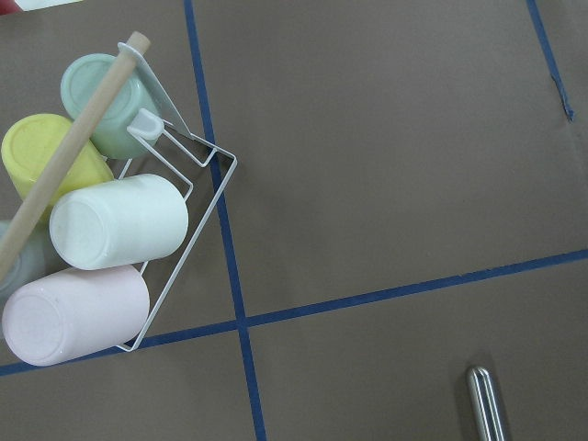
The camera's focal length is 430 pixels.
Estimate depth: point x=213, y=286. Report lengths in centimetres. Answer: That's 44.5 cm.
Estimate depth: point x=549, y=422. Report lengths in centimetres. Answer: That's 42.7 cm.
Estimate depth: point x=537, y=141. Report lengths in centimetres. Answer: That's 47.4 cm.
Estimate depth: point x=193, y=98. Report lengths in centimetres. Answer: That's 47.8 cm.
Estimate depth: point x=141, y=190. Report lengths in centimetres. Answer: That's 33.0 cm.
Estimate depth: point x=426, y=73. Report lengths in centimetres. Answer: That's 48.6 cm.
